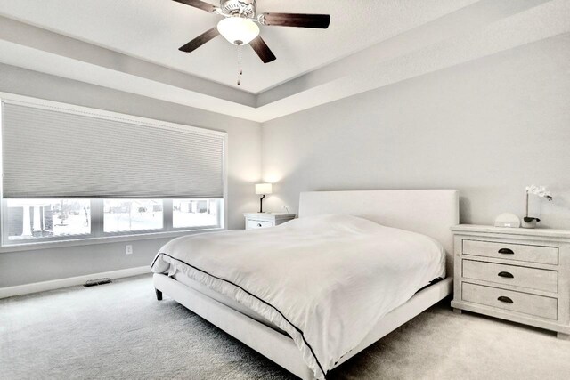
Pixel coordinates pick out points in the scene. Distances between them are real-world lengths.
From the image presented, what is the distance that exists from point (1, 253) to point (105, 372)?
235 centimetres

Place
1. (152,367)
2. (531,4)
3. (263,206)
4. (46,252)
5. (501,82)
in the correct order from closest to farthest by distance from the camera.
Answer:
(152,367) → (531,4) → (501,82) → (46,252) → (263,206)

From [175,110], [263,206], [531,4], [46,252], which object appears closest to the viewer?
[531,4]

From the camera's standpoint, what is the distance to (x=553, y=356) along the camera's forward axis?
193 centimetres

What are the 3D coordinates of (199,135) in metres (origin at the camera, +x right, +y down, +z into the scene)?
(-1.37, -0.87, 4.61)

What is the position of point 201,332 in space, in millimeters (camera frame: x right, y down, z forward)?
(-653, 1118, 2270)

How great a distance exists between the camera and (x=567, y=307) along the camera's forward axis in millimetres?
2150

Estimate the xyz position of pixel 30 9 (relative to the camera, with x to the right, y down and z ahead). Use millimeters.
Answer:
(-2153, -1531, 2449)

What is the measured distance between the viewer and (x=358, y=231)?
118 inches

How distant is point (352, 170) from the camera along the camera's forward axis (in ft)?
13.3

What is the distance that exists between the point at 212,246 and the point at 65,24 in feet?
8.14

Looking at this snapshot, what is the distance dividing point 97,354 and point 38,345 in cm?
51

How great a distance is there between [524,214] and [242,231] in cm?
268

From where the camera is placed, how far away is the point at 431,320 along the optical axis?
2494mm

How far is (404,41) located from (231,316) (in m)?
2.89

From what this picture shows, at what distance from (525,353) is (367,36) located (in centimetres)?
289

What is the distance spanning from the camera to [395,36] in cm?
285

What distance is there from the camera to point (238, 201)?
5.12m

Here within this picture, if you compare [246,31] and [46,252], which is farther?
[46,252]

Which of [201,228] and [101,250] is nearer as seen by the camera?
[101,250]

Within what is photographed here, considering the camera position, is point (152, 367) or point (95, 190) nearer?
point (152, 367)

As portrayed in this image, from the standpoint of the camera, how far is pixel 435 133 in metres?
3.26

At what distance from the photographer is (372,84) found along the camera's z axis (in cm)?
362
